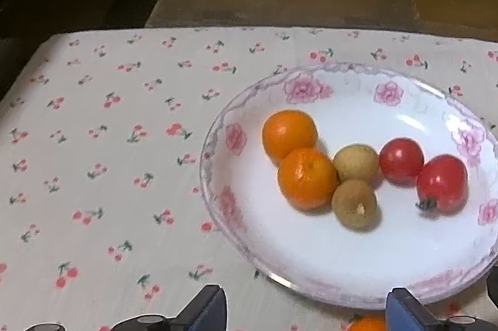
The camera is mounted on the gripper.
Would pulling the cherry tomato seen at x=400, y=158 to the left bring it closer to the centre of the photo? yes
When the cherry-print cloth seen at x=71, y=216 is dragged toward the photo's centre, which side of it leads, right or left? right
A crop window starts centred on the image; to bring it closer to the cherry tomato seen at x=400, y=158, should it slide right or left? right
